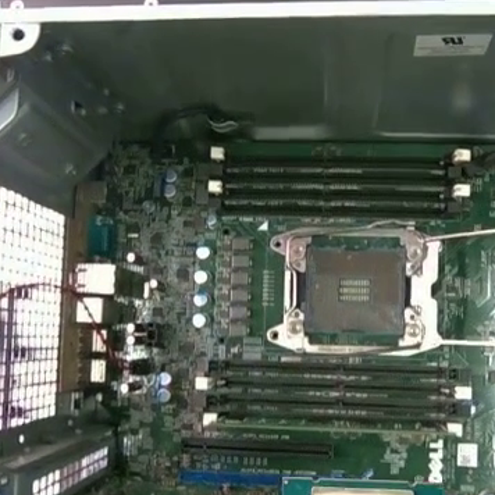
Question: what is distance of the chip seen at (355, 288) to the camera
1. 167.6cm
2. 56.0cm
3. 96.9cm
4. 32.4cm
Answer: 4. 32.4cm

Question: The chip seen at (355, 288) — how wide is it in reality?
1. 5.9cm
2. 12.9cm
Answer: 1. 5.9cm

